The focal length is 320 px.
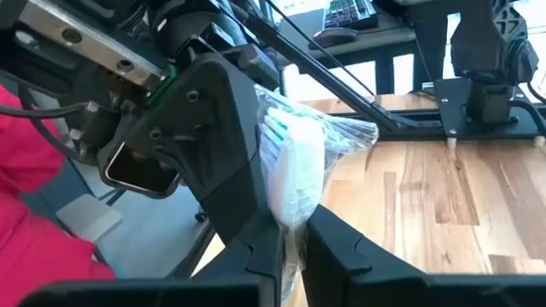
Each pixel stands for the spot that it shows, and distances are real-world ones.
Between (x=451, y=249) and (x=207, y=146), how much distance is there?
0.317 metres

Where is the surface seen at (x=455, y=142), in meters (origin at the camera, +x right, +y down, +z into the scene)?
(0.270, -0.017, 0.485)

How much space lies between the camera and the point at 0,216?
48.1 centimetres

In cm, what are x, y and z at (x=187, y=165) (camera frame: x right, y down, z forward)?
(-3.6, 0.5, 13.4)

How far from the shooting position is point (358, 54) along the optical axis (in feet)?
2.715

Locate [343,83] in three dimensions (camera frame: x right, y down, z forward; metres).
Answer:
(0.111, -0.111, 0.512)

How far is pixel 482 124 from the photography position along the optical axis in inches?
19.05

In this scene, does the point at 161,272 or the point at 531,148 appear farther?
the point at 161,272

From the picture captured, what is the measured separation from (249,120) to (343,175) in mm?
381

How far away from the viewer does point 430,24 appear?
78.5 centimetres

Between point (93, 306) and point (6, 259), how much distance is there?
1.924 feet

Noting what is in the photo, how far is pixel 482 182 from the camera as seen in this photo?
416 millimetres

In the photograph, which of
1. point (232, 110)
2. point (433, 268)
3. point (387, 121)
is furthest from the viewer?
point (387, 121)

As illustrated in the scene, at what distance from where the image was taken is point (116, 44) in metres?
0.119

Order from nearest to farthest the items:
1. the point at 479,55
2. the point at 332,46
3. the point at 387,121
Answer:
the point at 479,55, the point at 387,121, the point at 332,46

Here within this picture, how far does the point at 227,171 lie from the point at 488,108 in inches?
19.08

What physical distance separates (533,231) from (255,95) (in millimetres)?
365

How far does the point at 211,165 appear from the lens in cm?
13.1

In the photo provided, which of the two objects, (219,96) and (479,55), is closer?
(219,96)

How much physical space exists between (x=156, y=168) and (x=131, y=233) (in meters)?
1.752

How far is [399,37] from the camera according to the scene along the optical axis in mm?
805

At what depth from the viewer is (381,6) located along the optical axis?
38.43 inches
